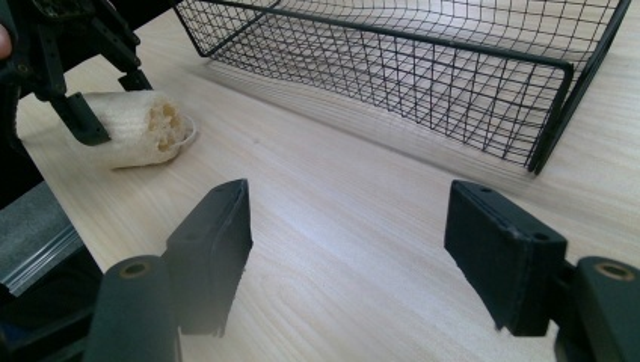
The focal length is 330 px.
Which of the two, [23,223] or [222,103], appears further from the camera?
[23,223]

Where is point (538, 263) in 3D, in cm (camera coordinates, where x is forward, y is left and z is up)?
(6.7, -4.5, -1.7)

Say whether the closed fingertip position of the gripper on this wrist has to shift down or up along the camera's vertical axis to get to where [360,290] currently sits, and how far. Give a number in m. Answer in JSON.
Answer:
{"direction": "down", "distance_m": 0.054}

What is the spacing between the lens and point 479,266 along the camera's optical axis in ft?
0.278

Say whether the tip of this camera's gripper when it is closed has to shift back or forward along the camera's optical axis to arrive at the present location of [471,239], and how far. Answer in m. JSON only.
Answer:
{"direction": "back", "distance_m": 0.025}

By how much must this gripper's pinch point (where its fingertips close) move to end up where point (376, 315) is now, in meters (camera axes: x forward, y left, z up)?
(0.058, -0.021, -0.064)

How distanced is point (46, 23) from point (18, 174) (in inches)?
66.03

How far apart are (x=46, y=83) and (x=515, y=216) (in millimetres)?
285

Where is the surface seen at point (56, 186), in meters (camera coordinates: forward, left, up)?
(0.308, 0.249, -0.005)

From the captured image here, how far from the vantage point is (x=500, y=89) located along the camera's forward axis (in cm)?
25.1

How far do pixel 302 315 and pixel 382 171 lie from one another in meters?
0.109

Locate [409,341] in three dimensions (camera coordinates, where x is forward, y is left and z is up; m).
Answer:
(0.159, -0.044, -0.078)

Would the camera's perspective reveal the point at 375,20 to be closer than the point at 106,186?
No

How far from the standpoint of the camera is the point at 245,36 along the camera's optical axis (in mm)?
411

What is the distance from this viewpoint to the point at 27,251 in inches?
53.19

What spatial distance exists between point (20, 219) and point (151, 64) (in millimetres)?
1574

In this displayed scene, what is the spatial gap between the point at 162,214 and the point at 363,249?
158mm

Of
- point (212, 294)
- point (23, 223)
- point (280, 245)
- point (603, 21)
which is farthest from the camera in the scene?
point (23, 223)

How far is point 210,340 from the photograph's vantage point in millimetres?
181

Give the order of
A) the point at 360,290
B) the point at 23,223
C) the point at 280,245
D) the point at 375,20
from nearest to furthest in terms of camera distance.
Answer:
the point at 360,290 < the point at 280,245 < the point at 375,20 < the point at 23,223

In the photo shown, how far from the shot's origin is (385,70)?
0.990 feet

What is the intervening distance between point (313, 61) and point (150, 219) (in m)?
0.216

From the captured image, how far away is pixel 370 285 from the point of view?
0.181m

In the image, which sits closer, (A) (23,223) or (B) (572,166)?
(B) (572,166)

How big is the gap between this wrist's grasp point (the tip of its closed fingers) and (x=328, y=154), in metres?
0.142

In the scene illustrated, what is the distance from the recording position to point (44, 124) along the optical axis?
0.399 metres

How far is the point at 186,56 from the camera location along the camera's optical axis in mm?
421
